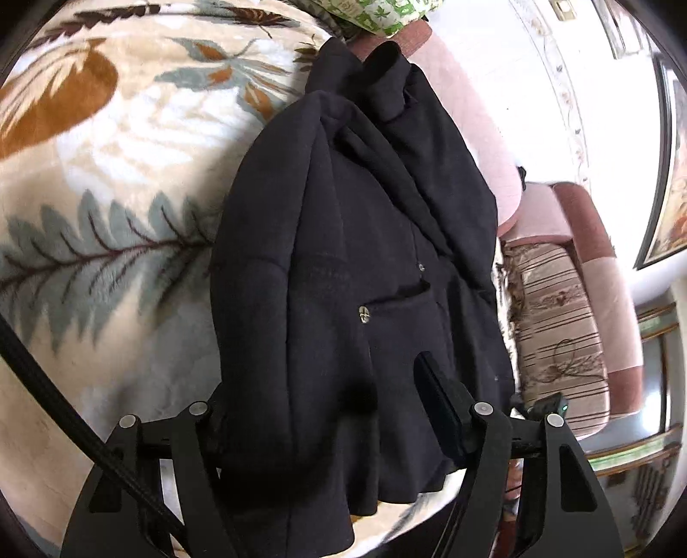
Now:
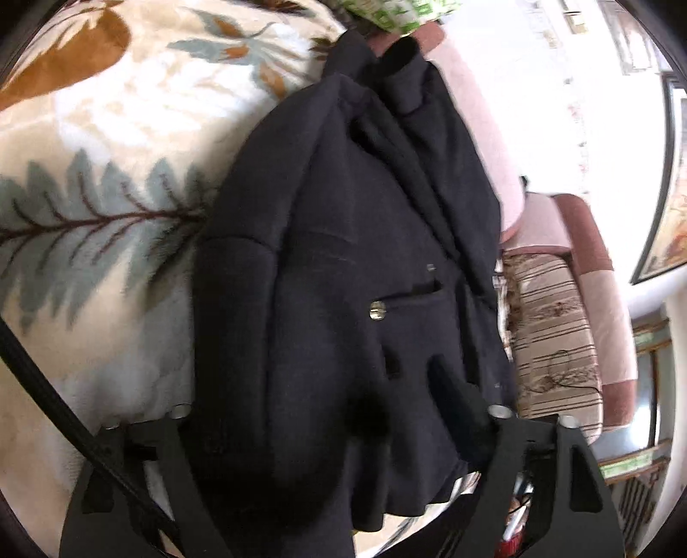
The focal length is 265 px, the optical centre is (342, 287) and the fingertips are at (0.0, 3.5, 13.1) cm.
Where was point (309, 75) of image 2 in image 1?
[295, 89]
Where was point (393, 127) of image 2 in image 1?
[377, 136]
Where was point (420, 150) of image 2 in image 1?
[405, 155]
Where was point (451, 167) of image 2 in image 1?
[438, 168]
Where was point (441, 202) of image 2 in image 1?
[429, 204]
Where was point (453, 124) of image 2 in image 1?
[439, 124]
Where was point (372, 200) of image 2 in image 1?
[356, 210]
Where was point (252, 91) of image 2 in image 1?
[238, 115]
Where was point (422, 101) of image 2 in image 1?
[405, 106]
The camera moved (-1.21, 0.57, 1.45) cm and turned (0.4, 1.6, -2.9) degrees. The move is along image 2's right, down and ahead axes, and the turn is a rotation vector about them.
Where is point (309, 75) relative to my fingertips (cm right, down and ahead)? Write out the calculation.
Match in image 1: (295, 89)
Lens distortion: too large to triangulate
Depth by eye ≈ 20.7 cm
Right of the camera ≈ -3.3 cm
Down from the camera ≈ -21.9 cm
Offset = (right, down, depth) - fingertips = (-3.3, -21.9, 20.7) - (0.0, 3.5, 13.1) = (-3.3, -25.4, 7.6) cm
If I closed now, would that point be between the fingertips? no
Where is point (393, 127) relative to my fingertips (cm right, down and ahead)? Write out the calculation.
Match in image 1: (377, 136)
Lens distortion: too large to triangulate
Depth by eye ≈ 19.7 cm
Right of the camera ≈ 4.5 cm
Down from the camera ≈ -13.9 cm
Offset = (right, down, depth) - fingertips = (4.5, -13.9, 19.7) - (0.0, 3.5, 13.1) = (4.5, -17.4, 6.6) cm
If I closed now, would that point be between the fingertips? no
